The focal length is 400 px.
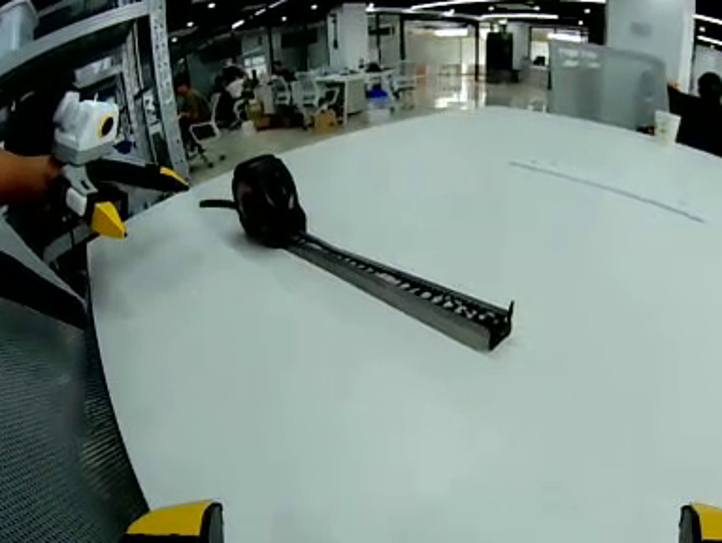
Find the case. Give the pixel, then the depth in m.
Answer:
(270, 198), 0.386 m

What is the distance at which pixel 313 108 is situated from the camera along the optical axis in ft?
14.317

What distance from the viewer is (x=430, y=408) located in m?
0.204

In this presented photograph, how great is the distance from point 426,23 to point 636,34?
339.1cm

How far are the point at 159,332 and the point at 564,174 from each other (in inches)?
20.62

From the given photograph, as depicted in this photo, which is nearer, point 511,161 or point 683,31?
point 511,161

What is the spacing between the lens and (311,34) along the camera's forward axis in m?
5.763

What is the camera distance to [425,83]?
511.5 centimetres

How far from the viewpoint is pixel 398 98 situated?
4.849m

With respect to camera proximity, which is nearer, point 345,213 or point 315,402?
point 315,402

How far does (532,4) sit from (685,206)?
6.036 metres

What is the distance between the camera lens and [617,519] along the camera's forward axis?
125mm

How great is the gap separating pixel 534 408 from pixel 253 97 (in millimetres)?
5758

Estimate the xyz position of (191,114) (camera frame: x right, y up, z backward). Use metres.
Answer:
(-2.129, 1.896, -4.272)

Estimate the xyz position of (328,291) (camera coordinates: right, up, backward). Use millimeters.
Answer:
(-26, -15, -316)

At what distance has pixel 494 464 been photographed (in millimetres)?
167

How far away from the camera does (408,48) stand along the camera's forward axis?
5394 millimetres

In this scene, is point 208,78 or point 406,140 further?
point 208,78
